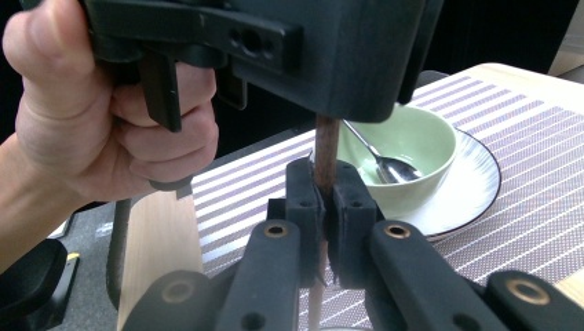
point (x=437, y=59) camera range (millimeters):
1543
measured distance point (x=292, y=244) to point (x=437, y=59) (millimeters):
1742
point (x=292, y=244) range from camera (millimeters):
78
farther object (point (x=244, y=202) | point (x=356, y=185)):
point (x=244, y=202)
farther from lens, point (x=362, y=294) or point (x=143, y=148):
point (x=362, y=294)
